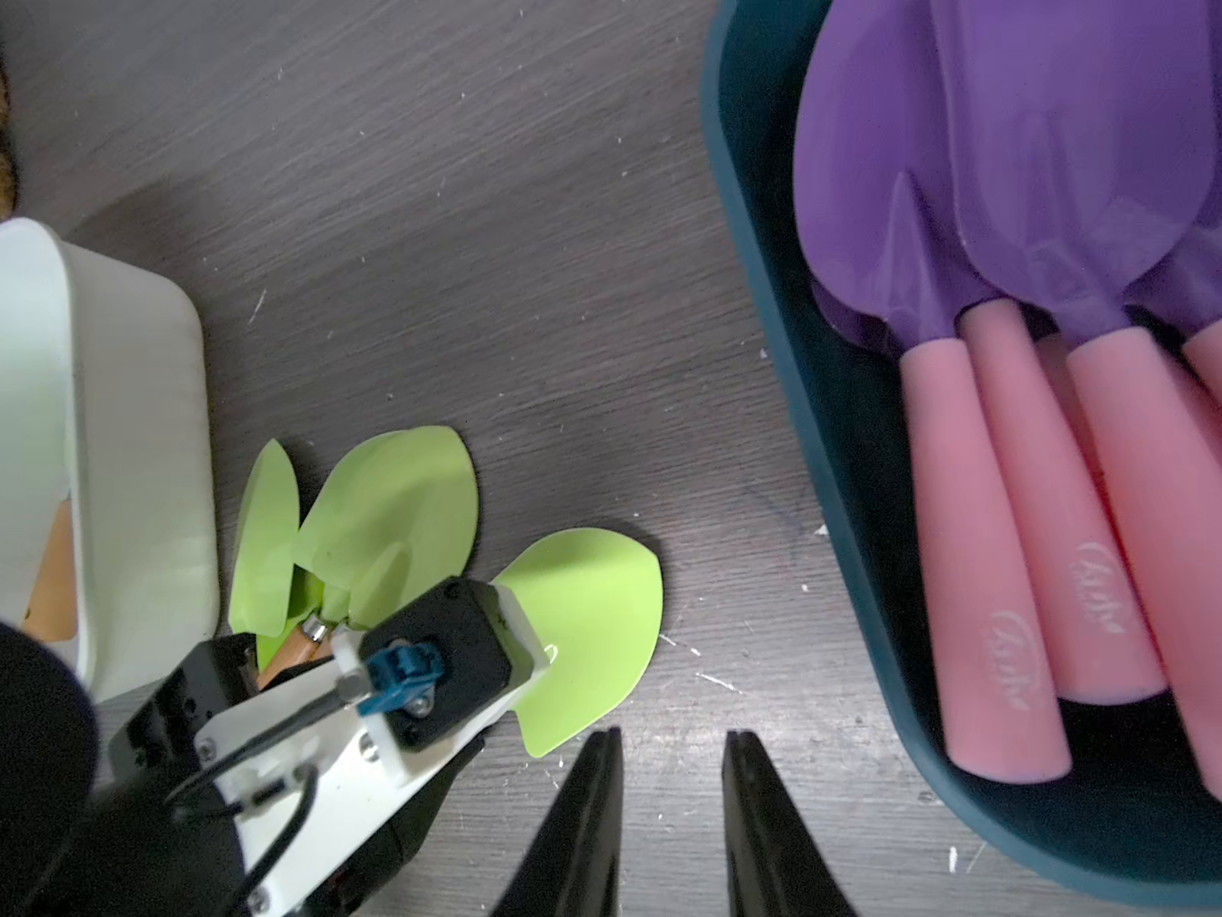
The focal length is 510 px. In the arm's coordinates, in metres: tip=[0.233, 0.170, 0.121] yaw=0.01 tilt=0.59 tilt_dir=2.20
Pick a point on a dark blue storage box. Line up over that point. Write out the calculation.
Dark blue storage box: pixel (1123, 832)
Going straight down, the gripper lands at: (790, 606)
Error right in the picture ≈ 0.089 m
Error up in the picture ≈ -0.031 m
Picture right, in the arm's axes = (cos(yaw), sin(yaw)) = (cos(0.01), sin(0.01)) = (1.000, 0.010)
Picture up, in the arm's axes = (-sin(yaw), cos(yaw)) = (-0.010, 1.000)
Move = error right × picture right + error up × picture up = 0.089 × (1.000, 0.010) + (-0.031) × (-0.010, 1.000) = (0.089, -0.030) m
Target = tip + move = (0.233, 0.170) + (0.089, -0.030) = (0.322, 0.140) m
Distance to move = √(0.089² + (-0.030)²) = 0.094 m
Lined up already (within 0.02 m)? 0.094 ≥ 0.02, so no
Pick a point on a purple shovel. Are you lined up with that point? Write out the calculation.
Purple shovel: pixel (1078, 87)
Going straight down, the gripper lands at: (790, 606)
Error right in the picture ≈ 0.080 m
Error up in the picture ≈ 0.142 m
Picture right, in the arm's axes = (cos(yaw), sin(yaw)) = (cos(0.01), sin(0.01)) = (1.000, 0.010)
Picture up, in the arm's axes = (-sin(yaw), cos(yaw)) = (-0.010, 1.000)
Move = error right × picture right + error up × picture up = 0.080 × (1.000, 0.010) + 0.142 × (-0.010, 1.000) = (0.079, 0.143) m
Target = tip + move = (0.233, 0.170) + (0.079, 0.143) = (0.312, 0.313) m
Distance to move = √(0.079² + 0.143²) = 0.163 m
Lined up (within 0.02 m)? 0.163 ≥ 0.02, so no
